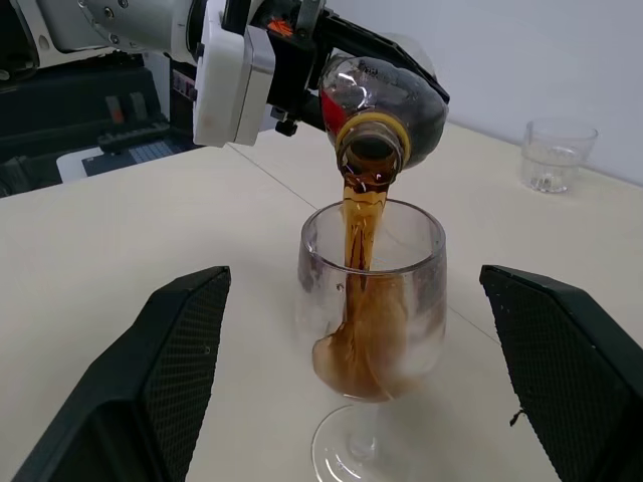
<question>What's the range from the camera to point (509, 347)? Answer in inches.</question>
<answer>3.5 inches</answer>
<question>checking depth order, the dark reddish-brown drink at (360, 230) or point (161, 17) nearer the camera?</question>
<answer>The dark reddish-brown drink at (360, 230)</answer>
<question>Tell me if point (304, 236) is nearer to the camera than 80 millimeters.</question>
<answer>No</answer>
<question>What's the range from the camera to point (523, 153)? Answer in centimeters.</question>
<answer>56.6 centimeters</answer>
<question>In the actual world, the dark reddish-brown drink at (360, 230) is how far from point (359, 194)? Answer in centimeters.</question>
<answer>1.8 centimeters</answer>
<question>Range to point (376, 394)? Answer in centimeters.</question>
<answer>19.8 centimeters</answer>
